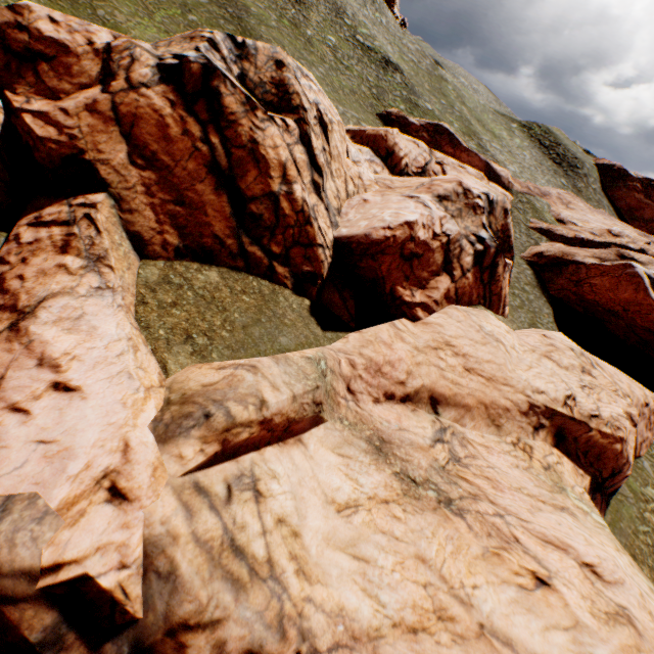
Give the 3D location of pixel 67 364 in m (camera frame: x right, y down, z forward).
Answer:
(-7.53, 1.08, 9.50)

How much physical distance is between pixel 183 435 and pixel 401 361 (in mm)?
9916

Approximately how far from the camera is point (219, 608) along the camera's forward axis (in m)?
7.09

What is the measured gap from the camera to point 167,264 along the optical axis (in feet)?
46.9

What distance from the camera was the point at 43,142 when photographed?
39.9ft

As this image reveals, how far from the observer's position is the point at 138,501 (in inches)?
304

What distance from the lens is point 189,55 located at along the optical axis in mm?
14312

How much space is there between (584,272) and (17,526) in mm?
37181

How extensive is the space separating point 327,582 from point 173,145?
16555mm

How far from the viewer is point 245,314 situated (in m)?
14.4

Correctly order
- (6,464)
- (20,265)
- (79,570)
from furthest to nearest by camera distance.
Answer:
(20,265)
(6,464)
(79,570)

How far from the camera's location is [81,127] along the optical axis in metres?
12.5

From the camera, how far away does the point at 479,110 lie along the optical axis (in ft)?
184

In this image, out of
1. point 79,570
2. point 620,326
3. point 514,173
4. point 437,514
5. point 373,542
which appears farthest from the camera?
point 514,173

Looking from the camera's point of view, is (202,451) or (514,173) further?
(514,173)

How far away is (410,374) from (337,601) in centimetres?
927

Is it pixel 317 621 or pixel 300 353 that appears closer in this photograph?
pixel 317 621

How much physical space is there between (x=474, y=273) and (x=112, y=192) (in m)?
19.1

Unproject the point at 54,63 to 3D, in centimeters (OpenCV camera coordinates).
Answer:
(-1090, -1053, 1309)

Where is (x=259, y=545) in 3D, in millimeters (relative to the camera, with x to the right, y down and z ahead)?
(-1726, 5541, 8305)

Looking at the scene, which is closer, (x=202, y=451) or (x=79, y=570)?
(x=79, y=570)

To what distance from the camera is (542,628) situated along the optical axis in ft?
25.2

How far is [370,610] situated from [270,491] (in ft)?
12.5
